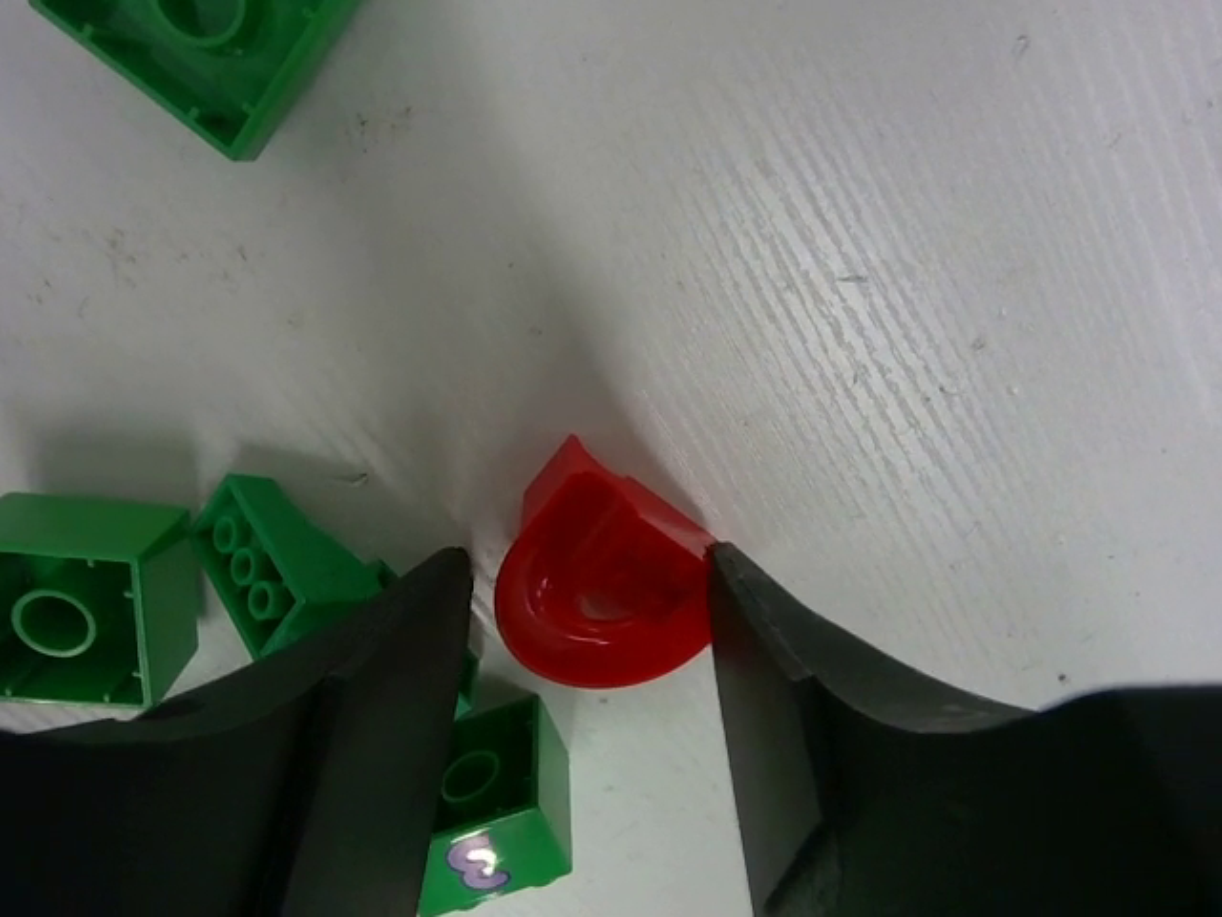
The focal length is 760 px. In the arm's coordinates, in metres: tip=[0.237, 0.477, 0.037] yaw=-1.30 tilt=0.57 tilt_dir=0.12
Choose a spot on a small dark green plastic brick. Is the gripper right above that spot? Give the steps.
Small dark green plastic brick: pixel (100, 574)
Going straight down, the gripper lands at: (588, 561)
Error right in the image ~ -0.085 m
Error up in the image ~ 0.008 m
Image right, in the arm's axes = (cos(yaw), sin(yaw)) = (cos(-1.30), sin(-1.30)) = (0.267, -0.964)
Image up, in the arm's axes = (-sin(yaw), cos(yaw)) = (0.964, 0.267)
Move = error right * image right + error up * image up = -0.085 * (0.267, -0.964) + 0.008 * (0.964, 0.267) = (-0.015, 0.084) m
New position = tip + move = (0.237, 0.477) + (-0.015, 0.084) = (0.222, 0.561) m
Length of the move = sqrt((-0.015)**2 + 0.084**2) = 0.085 m
Lined up (within 0.02 m)? 0.085 >= 0.02, so no
